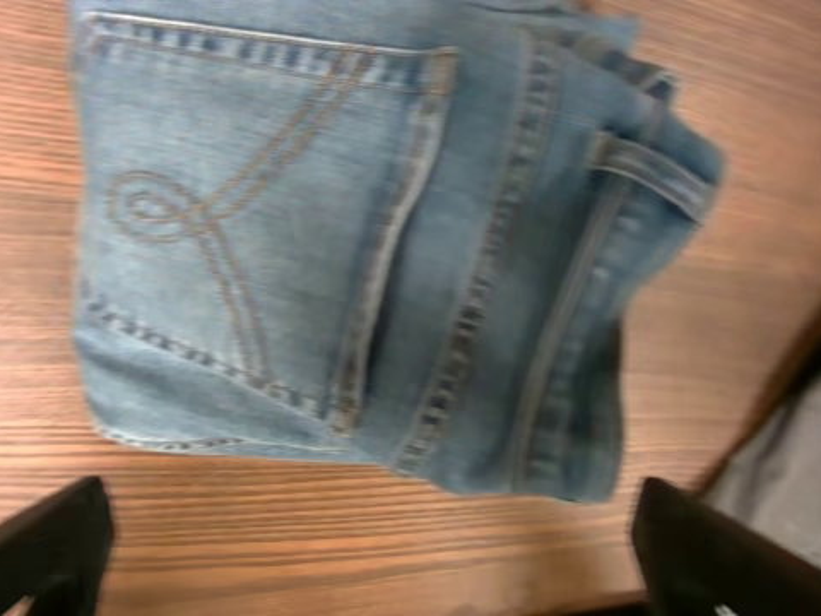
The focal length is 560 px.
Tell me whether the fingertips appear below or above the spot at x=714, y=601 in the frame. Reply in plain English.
The fingertips appear above the spot at x=714, y=601 in the frame.
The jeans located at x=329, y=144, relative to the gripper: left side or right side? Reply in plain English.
To center on the jeans located at x=329, y=144, the arm must translate left.
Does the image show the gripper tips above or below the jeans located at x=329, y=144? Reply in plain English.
The gripper tips appear below the jeans located at x=329, y=144 in the image.
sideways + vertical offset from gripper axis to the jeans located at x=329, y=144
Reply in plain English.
The sideways and vertical offset from the gripper's axis to the jeans located at x=329, y=144 is 0.017 metres left and 0.037 metres up.
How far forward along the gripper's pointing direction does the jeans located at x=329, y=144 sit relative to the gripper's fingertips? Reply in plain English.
The axial distance from the jaws to the jeans located at x=329, y=144 is 0.138 metres.
